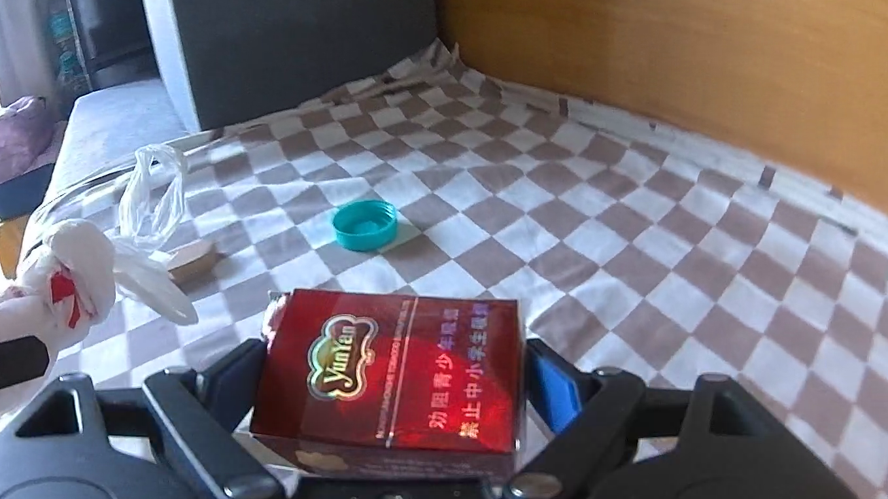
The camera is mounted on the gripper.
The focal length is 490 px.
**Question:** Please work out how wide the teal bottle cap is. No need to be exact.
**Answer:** Approximately 0.05 m

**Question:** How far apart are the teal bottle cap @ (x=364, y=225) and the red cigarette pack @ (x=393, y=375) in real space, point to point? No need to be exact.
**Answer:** Approximately 0.26 m

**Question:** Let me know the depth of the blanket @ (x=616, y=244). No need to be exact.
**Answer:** Approximately 0.32 m

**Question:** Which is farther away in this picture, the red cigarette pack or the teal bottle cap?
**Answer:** The teal bottle cap

